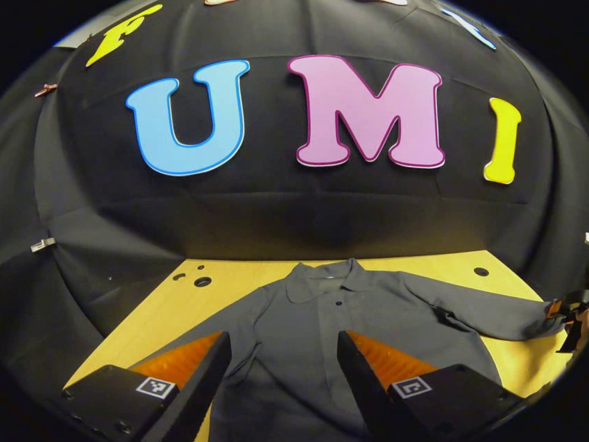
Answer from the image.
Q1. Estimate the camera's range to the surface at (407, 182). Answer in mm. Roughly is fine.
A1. 467 millimetres

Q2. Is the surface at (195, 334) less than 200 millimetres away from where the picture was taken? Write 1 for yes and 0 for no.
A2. 0

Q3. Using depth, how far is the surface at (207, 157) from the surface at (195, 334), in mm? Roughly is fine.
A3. 450 millimetres

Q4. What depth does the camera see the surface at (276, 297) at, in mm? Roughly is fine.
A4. 480 millimetres

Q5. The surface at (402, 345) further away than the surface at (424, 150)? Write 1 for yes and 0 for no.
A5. 0

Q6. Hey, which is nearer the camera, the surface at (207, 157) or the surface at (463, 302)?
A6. the surface at (463, 302)

